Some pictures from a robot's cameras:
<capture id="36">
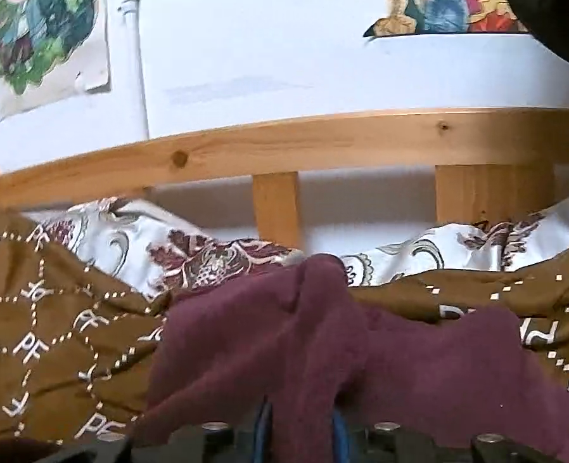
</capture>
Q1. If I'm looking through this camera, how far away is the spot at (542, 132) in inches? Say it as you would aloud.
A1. fifteen inches

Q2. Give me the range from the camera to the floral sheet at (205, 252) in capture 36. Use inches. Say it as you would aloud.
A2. nineteen inches

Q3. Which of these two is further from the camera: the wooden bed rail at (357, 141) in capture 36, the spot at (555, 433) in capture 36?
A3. the wooden bed rail at (357, 141) in capture 36

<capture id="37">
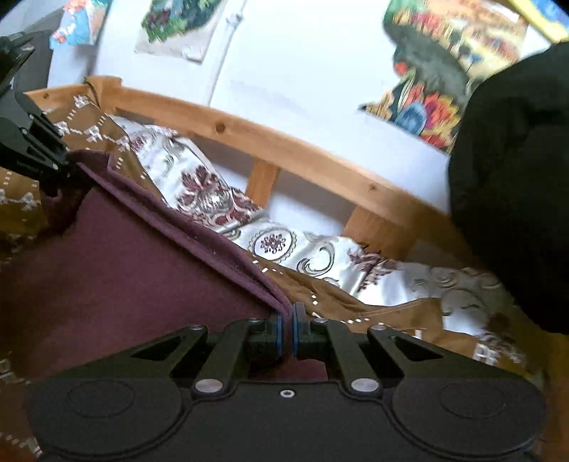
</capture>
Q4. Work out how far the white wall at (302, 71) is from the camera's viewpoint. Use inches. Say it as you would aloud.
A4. sixteen inches

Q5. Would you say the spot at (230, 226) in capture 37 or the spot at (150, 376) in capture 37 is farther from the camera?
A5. the spot at (230, 226) in capture 37

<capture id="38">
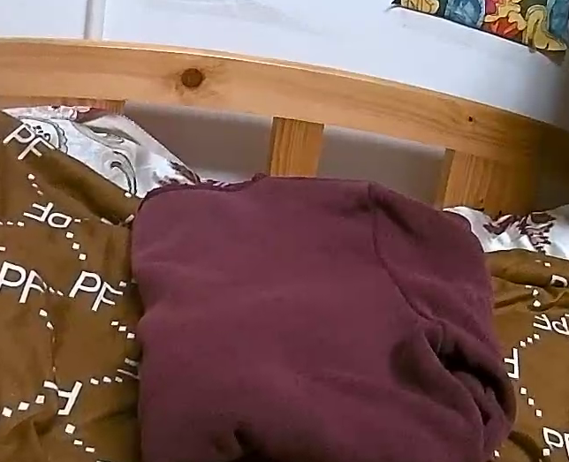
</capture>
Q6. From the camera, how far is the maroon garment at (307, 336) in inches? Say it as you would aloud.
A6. thirteen inches

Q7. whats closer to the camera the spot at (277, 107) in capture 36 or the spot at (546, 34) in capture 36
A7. the spot at (546, 34) in capture 36

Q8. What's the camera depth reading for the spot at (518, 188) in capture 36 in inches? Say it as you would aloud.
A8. sixteen inches

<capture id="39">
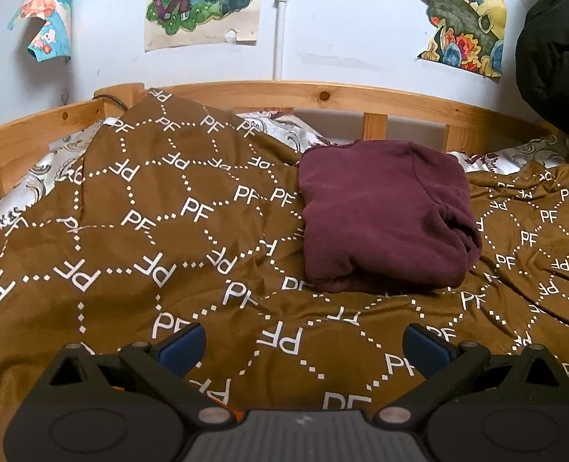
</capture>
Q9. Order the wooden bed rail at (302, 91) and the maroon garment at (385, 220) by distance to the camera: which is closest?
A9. the maroon garment

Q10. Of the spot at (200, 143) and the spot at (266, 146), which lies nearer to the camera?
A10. the spot at (200, 143)

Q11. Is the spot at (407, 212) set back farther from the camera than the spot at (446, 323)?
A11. yes

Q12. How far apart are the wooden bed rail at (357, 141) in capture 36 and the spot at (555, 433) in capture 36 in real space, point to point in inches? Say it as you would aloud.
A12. fourteen inches

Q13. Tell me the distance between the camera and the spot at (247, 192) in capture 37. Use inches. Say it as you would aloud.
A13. nineteen inches

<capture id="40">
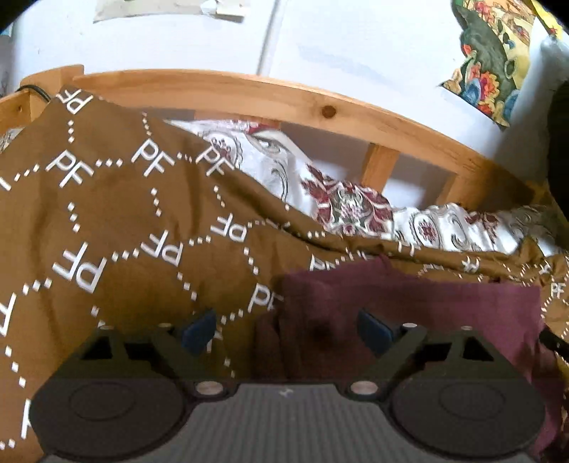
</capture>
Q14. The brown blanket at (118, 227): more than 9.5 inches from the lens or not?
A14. no

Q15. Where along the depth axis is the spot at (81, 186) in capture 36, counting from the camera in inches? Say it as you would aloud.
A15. twenty-three inches

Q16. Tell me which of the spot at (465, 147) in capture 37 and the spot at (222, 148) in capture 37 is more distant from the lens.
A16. the spot at (222, 148) in capture 37

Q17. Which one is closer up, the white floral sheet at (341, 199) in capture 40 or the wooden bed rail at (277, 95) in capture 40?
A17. the wooden bed rail

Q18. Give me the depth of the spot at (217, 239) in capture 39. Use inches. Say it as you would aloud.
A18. thirteen inches

